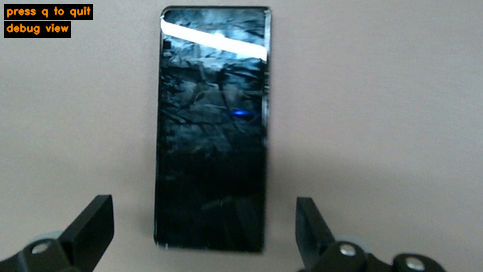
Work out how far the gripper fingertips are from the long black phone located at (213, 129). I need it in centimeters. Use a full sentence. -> From the fingertips, the distance to the long black phone located at (213, 129) comes to 5.0 centimetres.
